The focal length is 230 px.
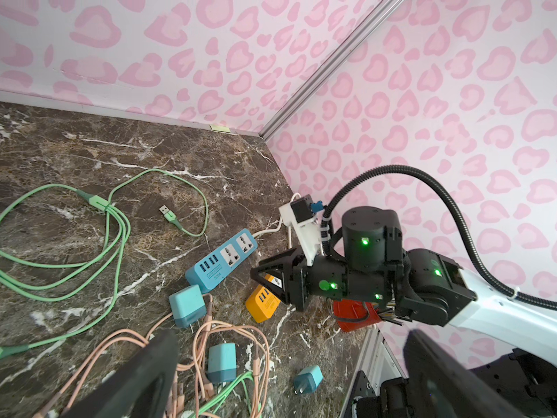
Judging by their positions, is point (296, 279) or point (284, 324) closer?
point (296, 279)

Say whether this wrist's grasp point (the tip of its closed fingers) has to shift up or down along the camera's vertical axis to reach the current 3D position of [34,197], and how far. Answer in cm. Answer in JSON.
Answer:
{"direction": "up", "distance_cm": 6.4}

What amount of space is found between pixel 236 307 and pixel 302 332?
7.27 inches

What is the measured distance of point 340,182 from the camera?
0.800 meters

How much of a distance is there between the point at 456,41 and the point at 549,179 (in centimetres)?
37.8

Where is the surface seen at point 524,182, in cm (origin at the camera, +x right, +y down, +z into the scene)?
(59.7, -6.0, 53.3)

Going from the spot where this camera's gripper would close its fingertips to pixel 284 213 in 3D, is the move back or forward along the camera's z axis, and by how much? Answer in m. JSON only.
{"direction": "forward", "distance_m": 0.248}

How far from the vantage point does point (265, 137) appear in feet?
2.879

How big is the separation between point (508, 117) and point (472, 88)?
0.345 feet

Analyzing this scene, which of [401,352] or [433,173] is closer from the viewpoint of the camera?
[433,173]

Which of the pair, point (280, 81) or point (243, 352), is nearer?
point (243, 352)

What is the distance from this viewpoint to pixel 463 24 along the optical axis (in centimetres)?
54.4

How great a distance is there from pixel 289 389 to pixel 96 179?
0.478m

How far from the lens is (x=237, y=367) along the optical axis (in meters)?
0.396

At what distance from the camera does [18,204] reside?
304 millimetres

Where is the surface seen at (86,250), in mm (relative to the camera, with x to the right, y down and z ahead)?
(-257, 53, 330)

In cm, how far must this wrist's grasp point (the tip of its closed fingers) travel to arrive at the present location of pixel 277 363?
42.2

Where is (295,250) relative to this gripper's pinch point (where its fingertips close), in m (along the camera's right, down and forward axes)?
(0.022, 0.011, 0.267)

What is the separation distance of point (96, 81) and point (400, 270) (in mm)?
567

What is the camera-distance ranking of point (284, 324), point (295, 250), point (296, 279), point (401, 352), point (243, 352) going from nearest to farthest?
point (296, 279), point (295, 250), point (243, 352), point (284, 324), point (401, 352)

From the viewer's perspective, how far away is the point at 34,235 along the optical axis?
300mm

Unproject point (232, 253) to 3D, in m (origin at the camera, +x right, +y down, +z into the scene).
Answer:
(-0.089, 0.081, 0.460)

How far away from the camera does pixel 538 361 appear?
30.3 centimetres

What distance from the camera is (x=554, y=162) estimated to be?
498mm

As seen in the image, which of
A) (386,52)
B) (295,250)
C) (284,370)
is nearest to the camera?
(295,250)

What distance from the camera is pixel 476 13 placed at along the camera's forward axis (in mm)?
527

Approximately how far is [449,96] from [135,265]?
2.567ft
